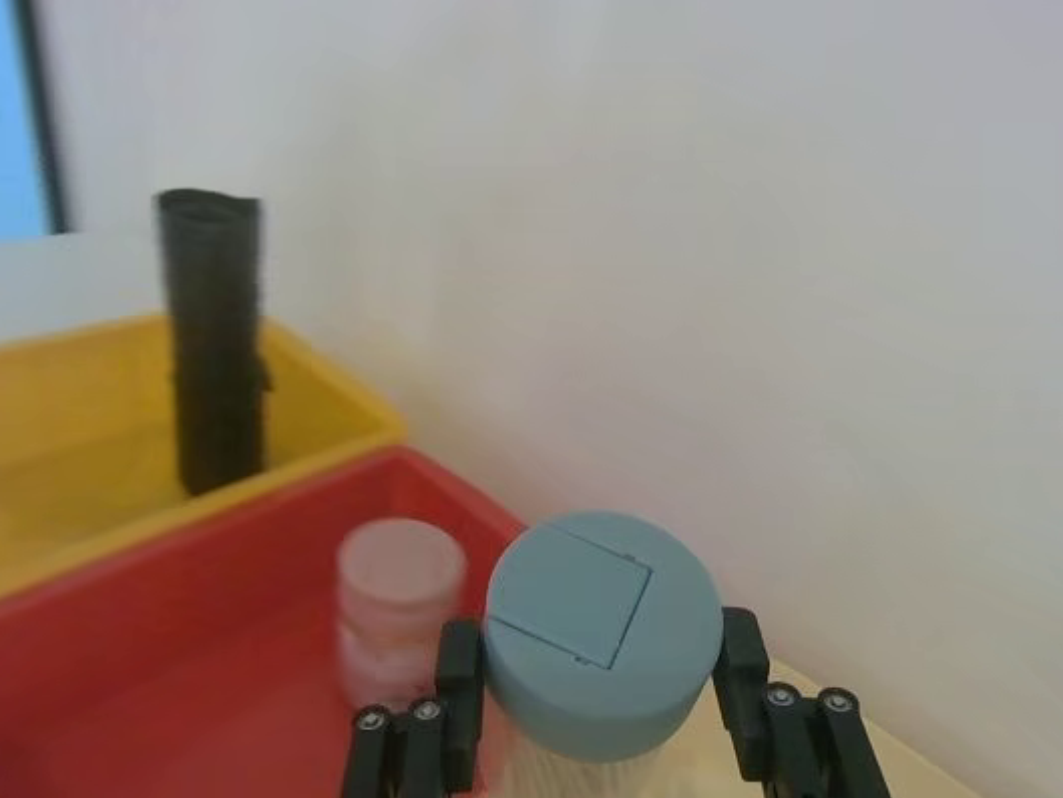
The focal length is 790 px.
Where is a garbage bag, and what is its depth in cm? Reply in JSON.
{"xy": [209, 338], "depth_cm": 36.2}
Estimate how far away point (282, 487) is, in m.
0.355
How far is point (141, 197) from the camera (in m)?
0.673
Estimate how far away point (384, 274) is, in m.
0.471
